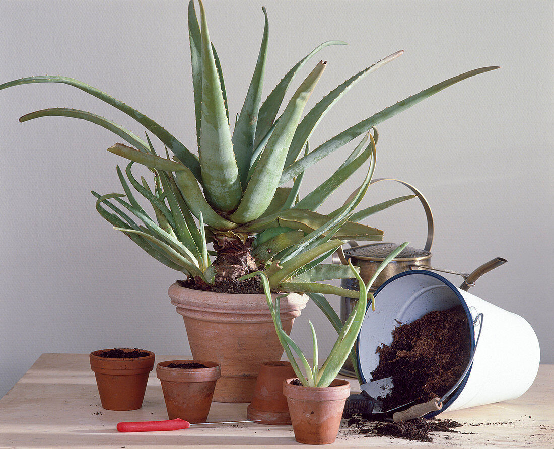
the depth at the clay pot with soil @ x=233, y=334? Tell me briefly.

Maybe 4.2 feet.

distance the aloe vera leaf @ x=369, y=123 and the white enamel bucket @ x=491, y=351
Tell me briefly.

My estimate is 1.3 feet.

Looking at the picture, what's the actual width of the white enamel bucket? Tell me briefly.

About 0.9 feet across.

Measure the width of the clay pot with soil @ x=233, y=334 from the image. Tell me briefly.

My estimate is 0.7 feet.

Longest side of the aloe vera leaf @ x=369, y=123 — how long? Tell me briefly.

Probably 1.3 feet.

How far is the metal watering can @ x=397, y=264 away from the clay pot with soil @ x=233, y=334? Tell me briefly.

Estimated: 1.2 feet.

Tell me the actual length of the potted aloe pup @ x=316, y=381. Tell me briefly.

0.9 feet, roughly.

